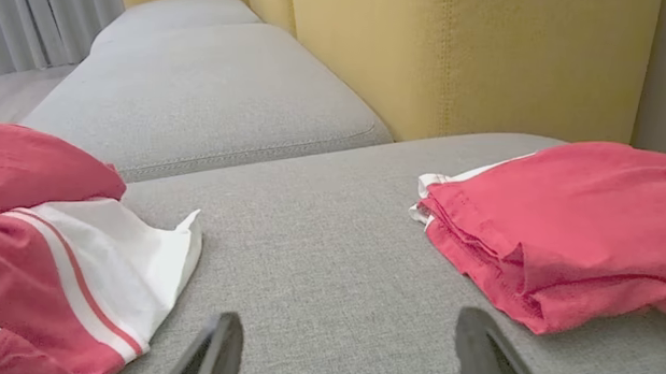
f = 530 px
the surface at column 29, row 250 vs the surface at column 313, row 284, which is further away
The surface at column 313, row 284

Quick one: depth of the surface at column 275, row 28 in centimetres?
148.4 cm

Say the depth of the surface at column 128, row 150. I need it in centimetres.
68.4 cm

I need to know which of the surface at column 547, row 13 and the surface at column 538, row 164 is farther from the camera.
The surface at column 547, row 13

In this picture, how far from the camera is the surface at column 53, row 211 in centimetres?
28.5 cm

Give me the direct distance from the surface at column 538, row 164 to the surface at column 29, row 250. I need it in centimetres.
30.5 cm

